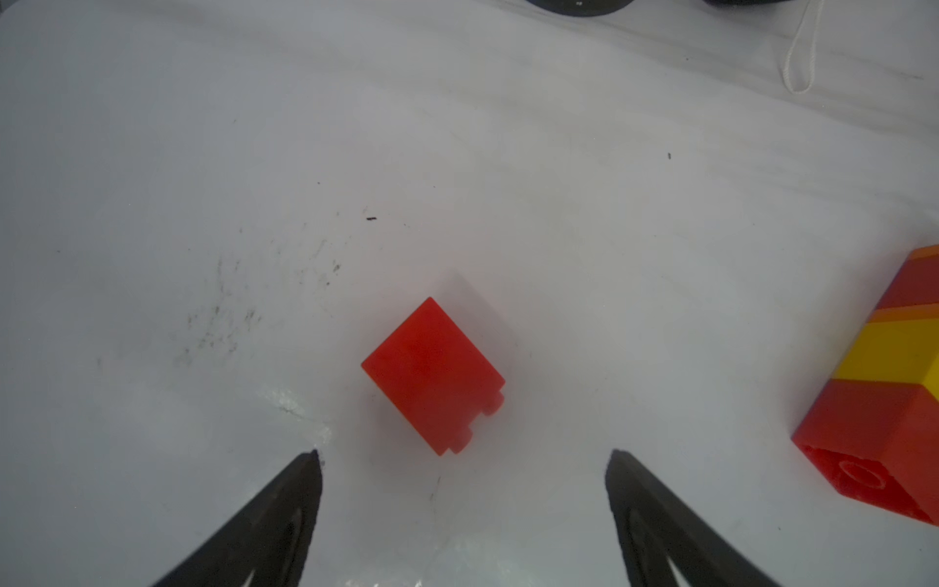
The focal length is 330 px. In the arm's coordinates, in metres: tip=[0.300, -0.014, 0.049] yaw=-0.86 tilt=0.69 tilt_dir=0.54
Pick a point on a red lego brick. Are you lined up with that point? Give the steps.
Red lego brick: pixel (435, 375)
Going straight down, the gripper lands at: (459, 457)
Offset right in the picture ≈ -0.009 m
Offset up in the picture ≈ 0.025 m
Picture right, in the arm's axes = (cos(yaw), sin(yaw)) = (cos(-0.86), sin(-0.86)) = (0.652, -0.758)
Picture up, in the arm's axes = (-sin(yaw), cos(yaw)) = (0.758, 0.652)
Move = offset right · picture right + offset up · picture up = -0.009 · (0.652, -0.758) + 0.025 · (0.758, 0.652) = (0.013, 0.023) m
Goal = tip + move = (0.300, -0.014) + (0.013, 0.023) = (0.313, 0.009) m
Length of the move = √(0.013² + 0.023²) = 0.026 m
Lined up (within 0.02 m)? 0.026 ≥ 0.02, so no
